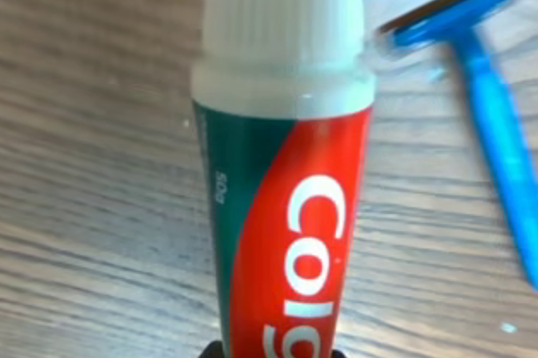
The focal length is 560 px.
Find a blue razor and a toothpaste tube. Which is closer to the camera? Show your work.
Blue razor: pixel (439, 21), depth ≈ 17.1 cm
Toothpaste tube: pixel (280, 79), depth ≈ 5.8 cm
Depths: 5.8 < 17.1
Closer: toothpaste tube
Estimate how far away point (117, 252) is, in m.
0.210
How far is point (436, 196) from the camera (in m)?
0.200
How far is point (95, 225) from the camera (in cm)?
20.5
